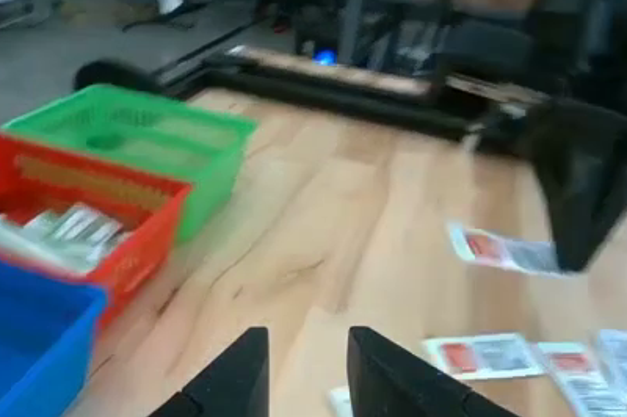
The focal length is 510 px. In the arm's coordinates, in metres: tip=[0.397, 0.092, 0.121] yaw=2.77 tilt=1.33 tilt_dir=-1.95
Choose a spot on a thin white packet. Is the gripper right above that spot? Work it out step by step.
Thin white packet: at (608, 416)
Spot straight below the gripper: below the picture
Offset right in the picture ~ 0.175 m
Offset up in the picture ~ 0.096 m
Picture right, in the arm's axes = (cos(yaw), sin(yaw)) = (cos(2.77), sin(2.77)) = (-0.932, 0.363)
Picture up, in the arm's axes = (-sin(yaw), cos(yaw)) = (-0.363, -0.932)
Move = offset right * picture right + offset up * picture up = 0.175 * (-0.932, 0.363) + 0.096 * (-0.363, -0.932) = (-0.198, -0.026) m
Goal = tip + move = (0.397, 0.092) + (-0.198, -0.026) = (0.199, 0.066) m
Length of the move = sqrt((-0.198)**2 + (-0.026)**2) = 0.200 m
Lined up (within 0.02 m)? 0.200 >= 0.02, so no
